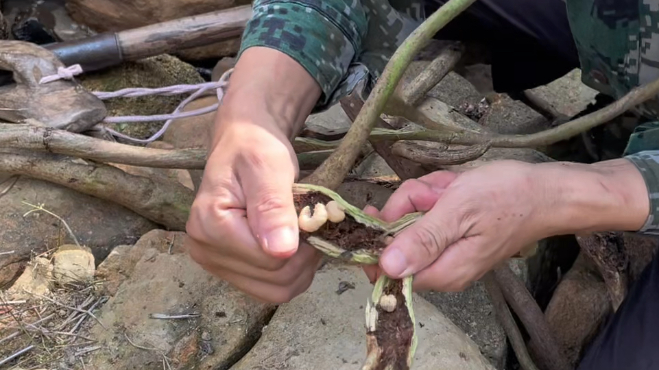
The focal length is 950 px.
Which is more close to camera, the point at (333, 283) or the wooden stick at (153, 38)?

the point at (333, 283)

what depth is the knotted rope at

71.1 centimeters

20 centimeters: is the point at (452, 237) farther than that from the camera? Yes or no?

yes

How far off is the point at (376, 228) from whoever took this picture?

47.9 centimeters

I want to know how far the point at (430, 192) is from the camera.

49.1 centimeters

